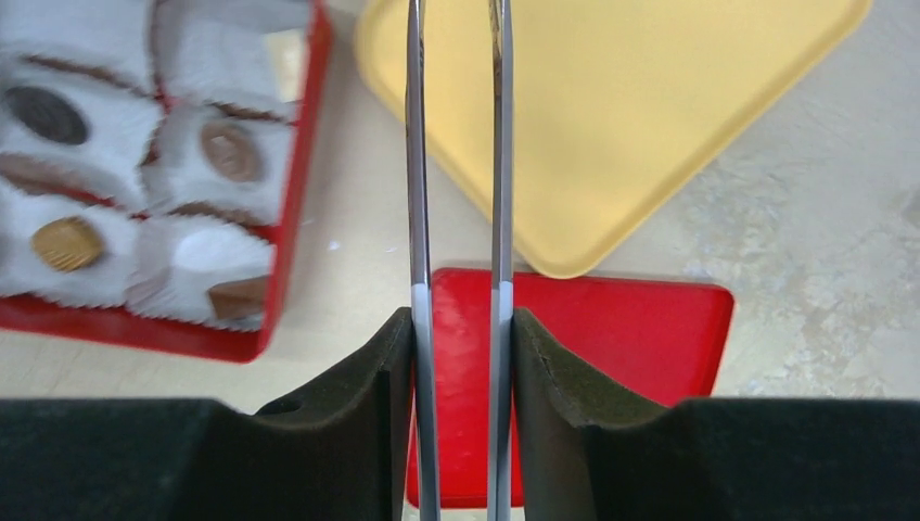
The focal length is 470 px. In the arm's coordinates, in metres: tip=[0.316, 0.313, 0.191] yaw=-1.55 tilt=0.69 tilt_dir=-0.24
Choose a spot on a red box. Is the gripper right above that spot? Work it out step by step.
Red box: at (110, 326)
Going straight down, the gripper lands at: (413, 232)
Gap right in the image ≈ -0.176 m
Gap up in the image ≈ -0.042 m
Image right, in the arm's axes = (cos(yaw), sin(yaw)) = (cos(-1.55), sin(-1.55)) = (0.021, -1.000)
Image up, in the arm's axes = (-sin(yaw), cos(yaw)) = (1.000, 0.021)
Move = gap right · image right + gap up · image up = -0.176 · (0.021, -1.000) + (-0.042) · (1.000, 0.021) = (-0.046, 0.175) m
Target = tip + move = (0.316, 0.313) + (-0.046, 0.175) = (0.270, 0.488) m
Length of the move = √((-0.046)² + 0.175²) = 0.181 m
Lined up (within 0.02 m)? 0.181 ≥ 0.02, so no
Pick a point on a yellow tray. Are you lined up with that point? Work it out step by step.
Yellow tray: at (650, 76)
Going straight down, the gripper lands at: (413, 232)
Gap right in the image ≈ 0.161 m
Gap up in the image ≈ 0.102 m
Image right, in the arm's axes = (cos(yaw), sin(yaw)) = (cos(-1.55), sin(-1.55)) = (0.021, -1.000)
Image up, in the arm's axes = (-sin(yaw), cos(yaw)) = (1.000, 0.021)
Move = gap right · image right + gap up · image up = 0.161 · (0.021, -1.000) + 0.102 · (1.000, 0.021) = (0.105, -0.159) m
Target = tip + move = (0.316, 0.313) + (0.105, -0.159) = (0.421, 0.154) m
Length of the move = √(0.105² + (-0.159)²) = 0.191 m
Lined up (within 0.02 m)? 0.191 ≥ 0.02, so no
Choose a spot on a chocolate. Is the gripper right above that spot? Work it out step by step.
Chocolate: at (238, 297)
Going straight down, the gripper lands at: (413, 232)
Gap right in the image ≈ -0.111 m
Gap up in the image ≈ -0.035 m
Image right, in the arm's axes = (cos(yaw), sin(yaw)) = (cos(-1.55), sin(-1.55)) = (0.021, -1.000)
Image up, in the arm's axes = (-sin(yaw), cos(yaw)) = (1.000, 0.021)
Move = gap right · image right + gap up · image up = -0.111 · (0.021, -1.000) + (-0.035) · (1.000, 0.021) = (-0.037, 0.110) m
Target = tip + move = (0.316, 0.313) + (-0.037, 0.110) = (0.279, 0.423) m
Length of the move = √((-0.037)² + 0.110²) = 0.116 m
Lined up (within 0.02 m)? 0.116 ≥ 0.02, so no
